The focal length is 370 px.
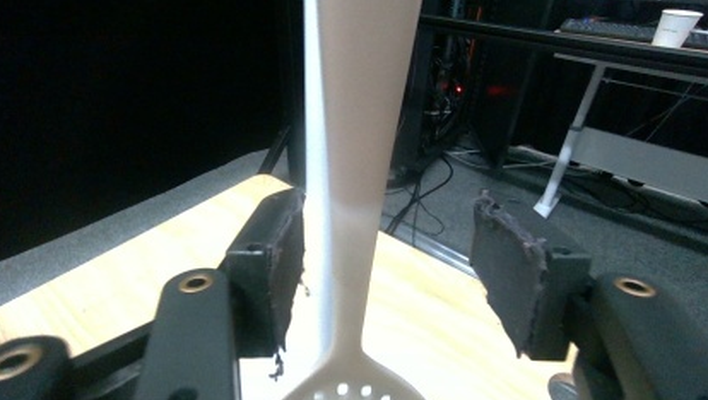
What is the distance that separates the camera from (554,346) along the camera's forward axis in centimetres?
7.6

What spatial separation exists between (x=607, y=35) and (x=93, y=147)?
5.471 ft

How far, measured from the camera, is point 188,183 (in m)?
1.690

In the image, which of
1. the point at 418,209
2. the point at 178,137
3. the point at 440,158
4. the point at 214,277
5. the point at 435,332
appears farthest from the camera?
the point at 440,158

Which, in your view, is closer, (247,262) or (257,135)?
(247,262)

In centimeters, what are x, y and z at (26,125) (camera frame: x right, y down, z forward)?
(-98.5, -22.4, 110.5)

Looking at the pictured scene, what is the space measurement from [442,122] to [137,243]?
175.3cm

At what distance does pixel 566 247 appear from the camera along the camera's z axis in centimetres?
7.2

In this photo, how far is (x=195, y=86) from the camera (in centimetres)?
147.1

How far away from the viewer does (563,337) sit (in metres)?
0.075

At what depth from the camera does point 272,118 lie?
1.863 meters

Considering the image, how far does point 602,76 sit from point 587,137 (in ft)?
0.800

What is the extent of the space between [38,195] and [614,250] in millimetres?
2090

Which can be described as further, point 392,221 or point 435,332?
point 392,221

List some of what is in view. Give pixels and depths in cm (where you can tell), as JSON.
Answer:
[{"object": "handle", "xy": [353, 125]}, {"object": "paper cup", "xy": [678, 26], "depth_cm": 85.9}]

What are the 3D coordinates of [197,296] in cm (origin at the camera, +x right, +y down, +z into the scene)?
(-2.7, 1.7, 6.4)

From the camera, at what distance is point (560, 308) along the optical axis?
2.86 inches

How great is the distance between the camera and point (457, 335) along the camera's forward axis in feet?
1.349
